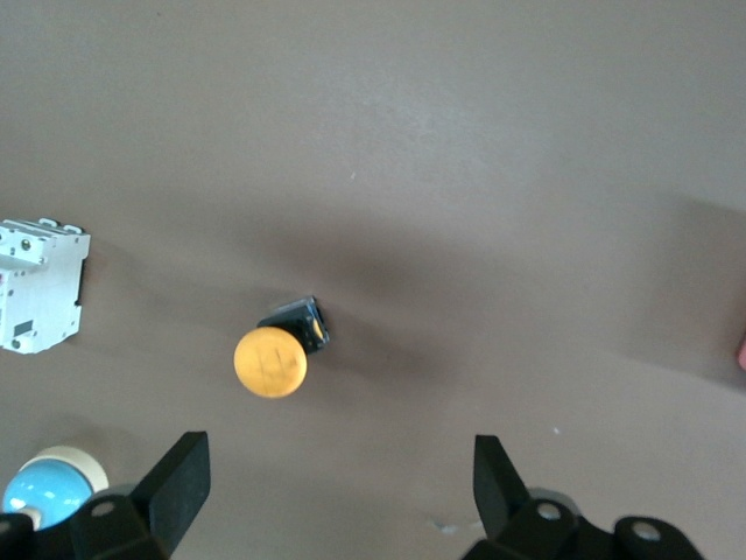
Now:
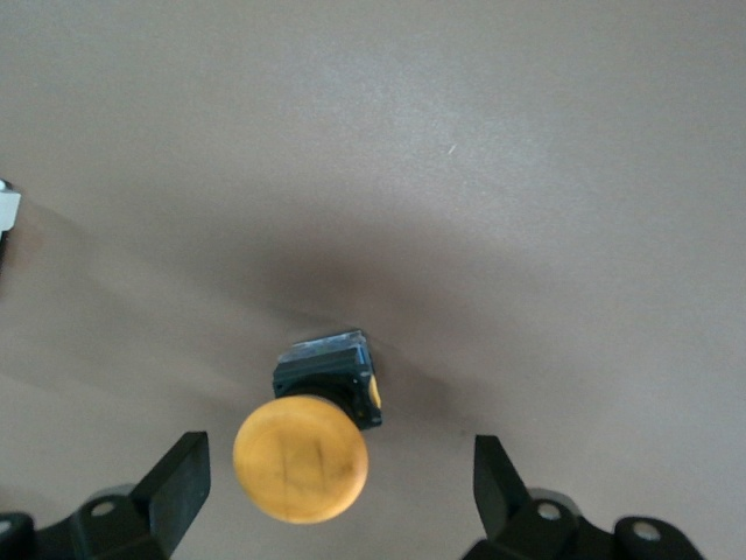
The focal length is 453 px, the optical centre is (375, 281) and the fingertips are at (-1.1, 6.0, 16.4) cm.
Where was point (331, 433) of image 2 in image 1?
[282, 343]
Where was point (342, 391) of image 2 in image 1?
[296, 329]
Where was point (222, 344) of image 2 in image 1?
[227, 316]
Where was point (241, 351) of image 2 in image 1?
[239, 319]
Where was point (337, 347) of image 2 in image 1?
[296, 306]
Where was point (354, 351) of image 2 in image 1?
[305, 306]
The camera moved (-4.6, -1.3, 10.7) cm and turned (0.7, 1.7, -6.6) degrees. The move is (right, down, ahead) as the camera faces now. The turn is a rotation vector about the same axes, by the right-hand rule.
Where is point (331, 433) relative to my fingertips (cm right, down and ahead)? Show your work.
Match in image 1: (282, 343)
Lens distortion: small
Without the rotation = (282, 343) rotated by (-0.7, -1.7, 6.6) degrees = (261, 337)
Disparity in y = 337 - 433 = -96 px
Pixels from centre = 337 - 281 = 56 px
Depth = (focal length * move down - pixels from centre * move ahead) / disparity = (453 * (-1.3) - 56 * 10.7) / (-96) = (-588.9 - 599.2) / (-96) = -1188.1 / (-96) = 12.4 cm
Right of the camera = (x - centre x) * depth / focal length = (331 - 375) * 12.4 / 453 = -1.2 cm
Down from the camera = (y - centre y) * depth / focal length = (433 - 281) * 12.4 / 453 = 4.2 cm
From the fingertips = (right, down, depth) - fingertips = (-1.2, 4.2, 12.4) - (-1.1, 6.0, 16.4) = (-0.1, -1.8, -4.0) cm
Is that point where the fingertips would close? no
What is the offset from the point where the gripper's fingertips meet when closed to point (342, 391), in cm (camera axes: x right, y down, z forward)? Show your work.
Match in image 1: (296, 329)
Lens distortion: small
Without the rotation = (296, 329) rotated by (-0.7, -1.7, 6.6) degrees = (277, 325)
Disparity in y = 325 - 391 = -66 px
Pixels from centre = 325 - 281 = 44 px
Depth = (focal length * move down - pixels from centre * move ahead) / disparity = (453 * (-1.3) - 44 * 10.7) / (-66) = (-588.9 - 470.8) / (-66) = -1059.7 / (-66) = 16.1 cm
Right of the camera = (x - centre x) * depth / focal length = (342 - 375) * 16.1 / 453 = -1.2 cm
Down from the camera = (y - centre y) * depth / focal length = (391 - 281) * 16.1 / 453 = 3.9 cm
From the fingertips = (right, down, depth) - fingertips = (-1.2, 3.9, 16.1) - (-1.1, 6.0, 16.4) = (-0.1, -2.1, -0.3) cm
Is that point where the fingertips would close? no
